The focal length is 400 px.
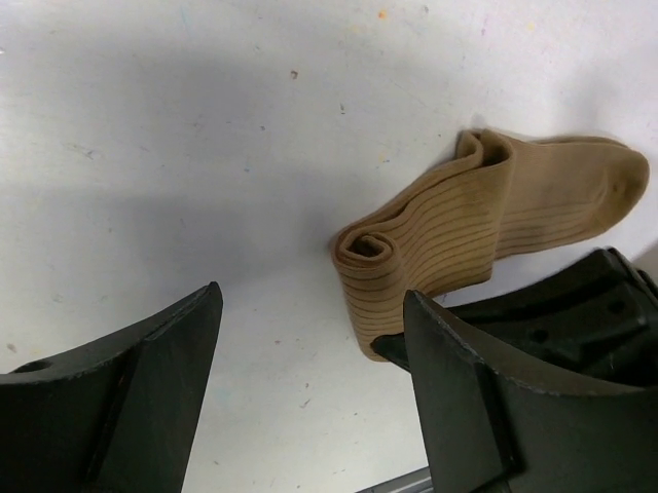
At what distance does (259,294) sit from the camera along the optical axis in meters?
0.19

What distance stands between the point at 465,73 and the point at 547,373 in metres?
0.16

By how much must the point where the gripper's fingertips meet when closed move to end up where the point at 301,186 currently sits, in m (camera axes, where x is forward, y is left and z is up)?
(0.023, 0.005, 0.045)

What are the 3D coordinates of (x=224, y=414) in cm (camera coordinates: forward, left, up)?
(21.0, 5.4, -8.7)

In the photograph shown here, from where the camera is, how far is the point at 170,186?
14.6 centimetres

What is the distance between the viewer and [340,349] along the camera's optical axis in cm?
23.2

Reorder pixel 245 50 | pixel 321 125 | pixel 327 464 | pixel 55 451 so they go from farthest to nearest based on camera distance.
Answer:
pixel 327 464 → pixel 321 125 → pixel 245 50 → pixel 55 451

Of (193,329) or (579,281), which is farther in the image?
(579,281)

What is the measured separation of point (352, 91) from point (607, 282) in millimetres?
144

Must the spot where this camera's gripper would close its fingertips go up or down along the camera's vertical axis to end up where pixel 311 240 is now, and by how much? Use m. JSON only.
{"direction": "up", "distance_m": 0.022}

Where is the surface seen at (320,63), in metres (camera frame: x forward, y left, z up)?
(0.152, 0.003, 0.071)

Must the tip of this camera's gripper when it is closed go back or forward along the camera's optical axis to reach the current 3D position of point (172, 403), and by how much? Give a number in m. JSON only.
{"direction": "back", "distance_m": 0.045}

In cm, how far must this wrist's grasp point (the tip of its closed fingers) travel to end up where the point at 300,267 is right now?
4.4

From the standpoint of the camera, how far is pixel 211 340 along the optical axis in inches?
5.43

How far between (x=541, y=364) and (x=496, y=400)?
0.81 inches

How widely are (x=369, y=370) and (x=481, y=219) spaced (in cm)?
11.5

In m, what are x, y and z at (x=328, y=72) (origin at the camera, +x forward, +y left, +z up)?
(0.156, 0.000, 0.069)

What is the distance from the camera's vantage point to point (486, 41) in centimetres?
18.6

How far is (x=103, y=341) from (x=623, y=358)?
0.19 metres

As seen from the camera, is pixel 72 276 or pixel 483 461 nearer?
pixel 483 461

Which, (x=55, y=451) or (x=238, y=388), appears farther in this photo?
(x=238, y=388)

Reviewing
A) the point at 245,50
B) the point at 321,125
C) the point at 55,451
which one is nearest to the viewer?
the point at 55,451

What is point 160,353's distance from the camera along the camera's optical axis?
0.10 m

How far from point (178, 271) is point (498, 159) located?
16.4 centimetres

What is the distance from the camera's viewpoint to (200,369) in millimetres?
127

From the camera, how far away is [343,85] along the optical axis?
16.1 centimetres

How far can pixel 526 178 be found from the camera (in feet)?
0.78
